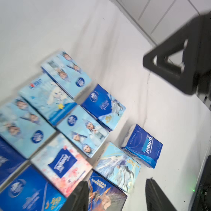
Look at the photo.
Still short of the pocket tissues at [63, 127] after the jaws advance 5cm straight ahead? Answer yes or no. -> Yes.
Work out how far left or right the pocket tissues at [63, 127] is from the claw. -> From here, 7.5cm to the left.
